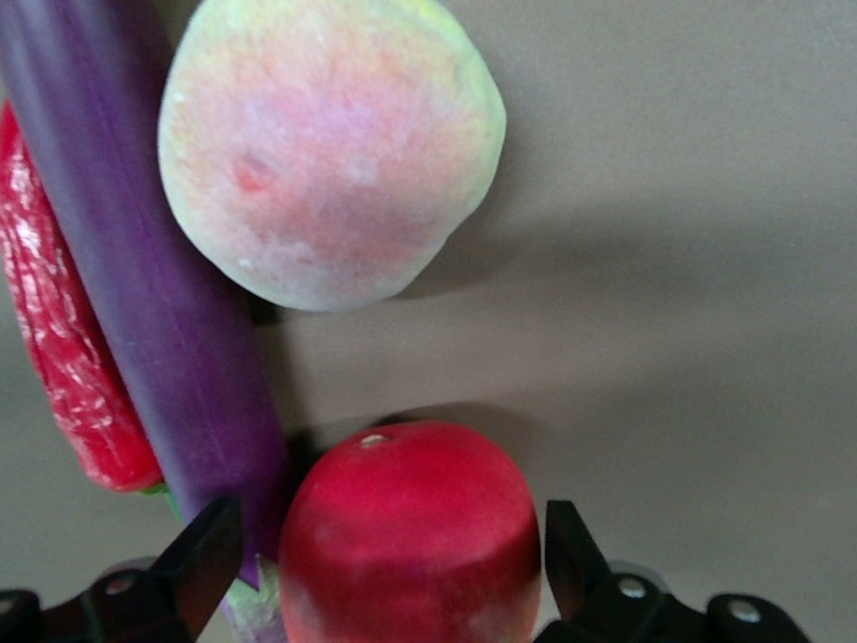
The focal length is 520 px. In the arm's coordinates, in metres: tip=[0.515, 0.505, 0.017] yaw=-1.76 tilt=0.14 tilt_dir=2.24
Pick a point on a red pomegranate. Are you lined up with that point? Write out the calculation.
Red pomegranate: at (407, 535)
Spot straight below the gripper: (397, 512)
Offset right in the picture ~ 0.008 m
Offset up in the picture ~ 0.016 m (measured in the arm's xy plane; from this camera angle, the point appears below the landing spot)
Picture right, in the arm's axes = (cos(yaw), sin(yaw)) = (cos(-1.76), sin(-1.76)) = (-0.188, -0.982)
Picture up, in the arm's axes = (-sin(yaw), cos(yaw)) = (0.982, -0.188)
Move = offset right * picture right + offset up * picture up = 0.008 * (-0.188, -0.982) + 0.016 * (0.982, -0.188) = (0.014, -0.011) m
Goal = tip + move = (0.515, 0.505) + (0.014, -0.011) = (0.529, 0.494) m
Distance to move = sqrt(0.014**2 + (-0.011)**2) = 0.018 m
Lined up (within 0.02 m)? 0.018 < 0.02, so yes
